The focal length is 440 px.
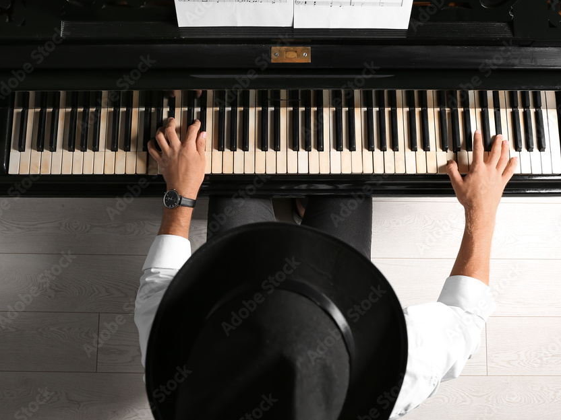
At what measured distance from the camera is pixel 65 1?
1124mm

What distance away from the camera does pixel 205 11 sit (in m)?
1.09

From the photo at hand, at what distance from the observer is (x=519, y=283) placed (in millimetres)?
1763

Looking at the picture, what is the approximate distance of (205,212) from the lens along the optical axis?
1.80 metres

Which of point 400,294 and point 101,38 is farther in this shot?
point 400,294

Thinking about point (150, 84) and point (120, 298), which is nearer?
point (150, 84)

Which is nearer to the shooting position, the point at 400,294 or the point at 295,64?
the point at 295,64

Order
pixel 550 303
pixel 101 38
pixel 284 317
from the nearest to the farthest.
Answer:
pixel 284 317, pixel 101 38, pixel 550 303

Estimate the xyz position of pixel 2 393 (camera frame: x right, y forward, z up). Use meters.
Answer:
(-1.09, 1.76, -0.72)

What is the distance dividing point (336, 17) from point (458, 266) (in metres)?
0.73

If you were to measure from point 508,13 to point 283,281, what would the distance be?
935 millimetres

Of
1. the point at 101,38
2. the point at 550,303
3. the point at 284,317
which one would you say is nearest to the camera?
the point at 284,317

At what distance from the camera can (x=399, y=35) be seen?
1116 millimetres

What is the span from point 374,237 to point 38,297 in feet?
4.52

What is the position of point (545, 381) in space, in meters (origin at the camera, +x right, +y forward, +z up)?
(1.06, 1.72, -0.68)

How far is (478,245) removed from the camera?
3.91 feet

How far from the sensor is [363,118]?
1.27m

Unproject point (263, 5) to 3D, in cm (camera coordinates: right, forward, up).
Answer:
(-4, 107, 50)

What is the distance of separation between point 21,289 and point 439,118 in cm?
170

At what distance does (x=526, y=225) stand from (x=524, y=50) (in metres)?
0.91

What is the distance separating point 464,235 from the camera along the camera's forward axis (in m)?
1.23

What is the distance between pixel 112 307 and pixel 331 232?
0.95 metres

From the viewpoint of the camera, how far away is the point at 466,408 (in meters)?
1.72
